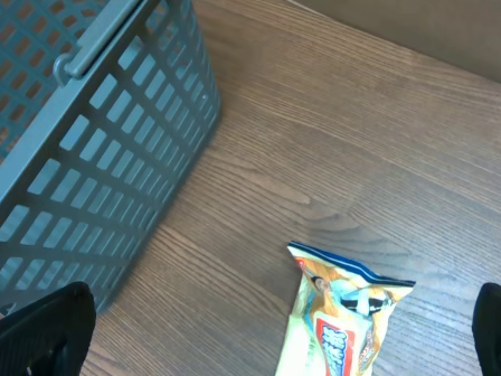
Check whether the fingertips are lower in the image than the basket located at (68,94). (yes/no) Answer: Yes
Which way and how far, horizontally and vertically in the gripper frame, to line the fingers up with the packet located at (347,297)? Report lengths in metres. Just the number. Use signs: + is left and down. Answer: (-0.069, 0.190)
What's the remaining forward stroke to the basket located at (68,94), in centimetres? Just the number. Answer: 14.8
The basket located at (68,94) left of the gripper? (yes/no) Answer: Yes
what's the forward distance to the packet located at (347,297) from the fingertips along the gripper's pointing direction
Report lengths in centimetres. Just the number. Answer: 19.4
